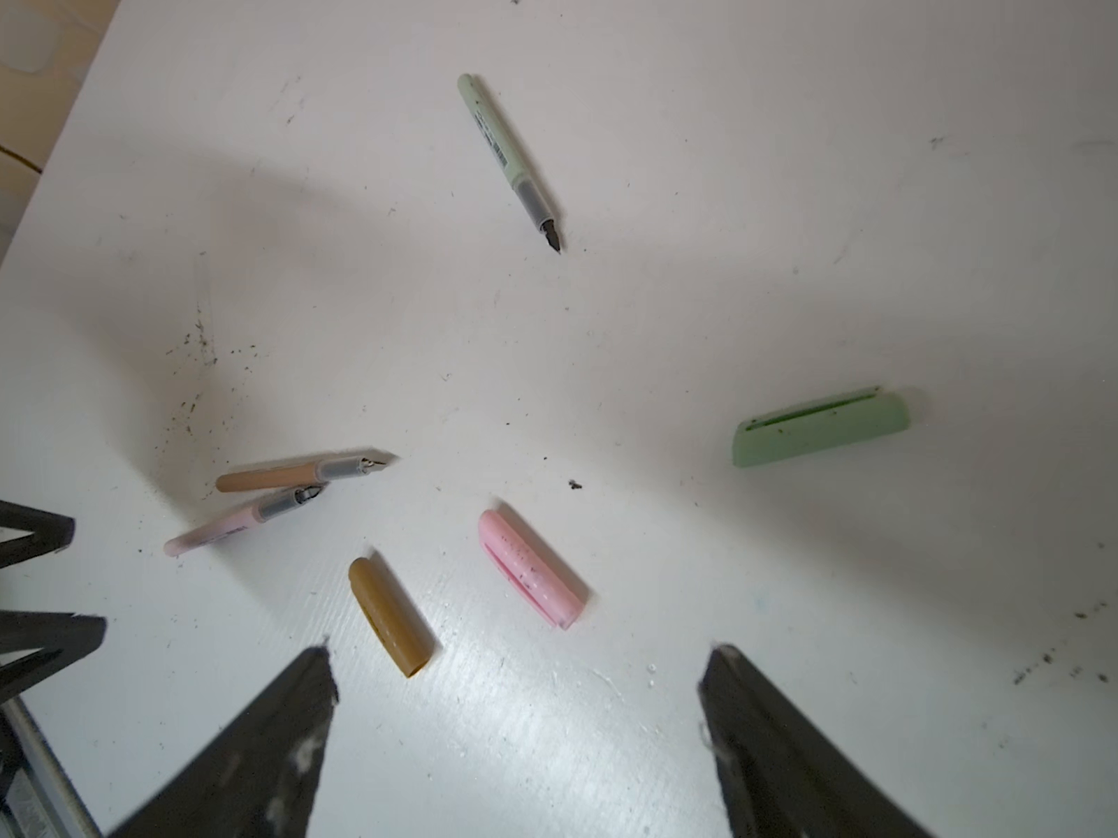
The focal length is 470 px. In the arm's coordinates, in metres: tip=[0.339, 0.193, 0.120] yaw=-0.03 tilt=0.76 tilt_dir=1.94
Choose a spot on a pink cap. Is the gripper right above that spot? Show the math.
Pink cap: pixel (522, 565)
Where the gripper would land: (608, 600)
Offset right in the picture: about -0.034 m
Offset up in the picture: about 0.013 m
Picture right, in the arm's axes = (cos(yaw), sin(yaw)) = (cos(-0.03), sin(-0.03)) = (1.000, -0.030)
Picture up, in the arm's axes = (-sin(yaw), cos(yaw)) = (0.030, 1.000)
Move = offset right * picture right + offset up * picture up = -0.034 * (1.000, -0.030) + 0.013 * (0.030, 1.000) = (-0.034, 0.014) m
Target = tip + move = (0.339, 0.193) + (-0.034, 0.014) = (0.305, 0.207) m
Distance to move = sqrt((-0.034)^2 + 0.014^2) = 0.037 m
Lined up (within 0.02 m)? 0.037 >= 0.02, so no
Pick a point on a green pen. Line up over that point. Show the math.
Green pen: pixel (498, 137)
Where the gripper would land: (608, 600)
Offset right in the picture: about -0.051 m
Offset up in the picture: about 0.221 m
Picture right, in the arm's axes = (cos(yaw), sin(yaw)) = (cos(-0.03), sin(-0.03)) = (1.000, -0.030)
Picture up, in the arm's axes = (-sin(yaw), cos(yaw)) = (0.030, 1.000)
Move = offset right * picture right + offset up * picture up = -0.051 * (1.000, -0.030) + 0.221 * (0.030, 1.000) = (-0.044, 0.223) m
Target = tip + move = (0.339, 0.193) + (-0.044, 0.223) = (0.295, 0.416) m
Distance to move = sqrt((-0.044)^2 + 0.223^2) = 0.227 m
Lined up to begin with (within 0.02 m)? 0.227 >= 0.02, so no
